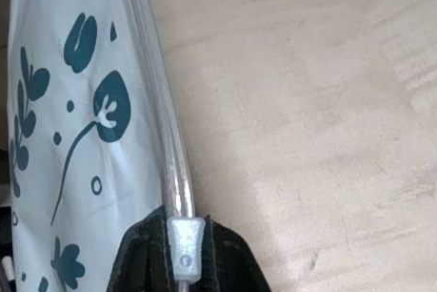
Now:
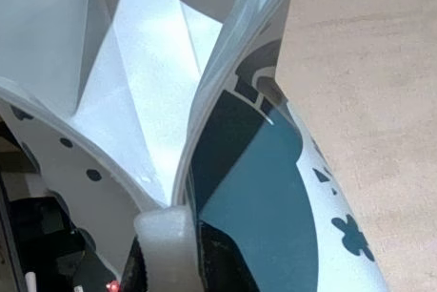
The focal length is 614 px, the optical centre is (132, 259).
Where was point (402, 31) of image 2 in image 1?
[331, 0]
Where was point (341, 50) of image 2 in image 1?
[281, 19]
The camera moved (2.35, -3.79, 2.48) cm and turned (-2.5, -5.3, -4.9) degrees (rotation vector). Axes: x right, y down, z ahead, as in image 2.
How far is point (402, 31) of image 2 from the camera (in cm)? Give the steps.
Match in image 1: (331, 0)
Lens distortion: small
Without the rotation = (331, 0) rotated by (2.5, 5.3, 4.9) degrees = (425, -21)
Disparity in y = -21 - 31 = -52 px
Pixels from centre = -21 - 259 = -280 px
Depth = (focal length * move down - pixels from centre * move ahead) / disparity = (614 * (-3.79) - (-280) * 2.48) / (-52) = (-2327.06 - (-694.4)) / (-52) = -1632.66 / (-52) = 31.4 cm
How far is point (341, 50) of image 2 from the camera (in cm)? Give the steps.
Match in image 1: (281, 19)
Lens distortion: small
Without the rotation = (281, 19) rotated by (2.5, 5.3, 4.9) degrees = (368, -3)
Disparity in y = -3 - 50 = -53 px
Pixels from centre = -3 - 259 = -262 px
Depth = (focal length * move down - pixels from centre * move ahead) / disparity = (614 * (-3.79) - (-262) * 2.48) / (-53) = (-2327.06 - (-649.76)) / (-53) = -1677.3 / (-53) = 31.6 cm
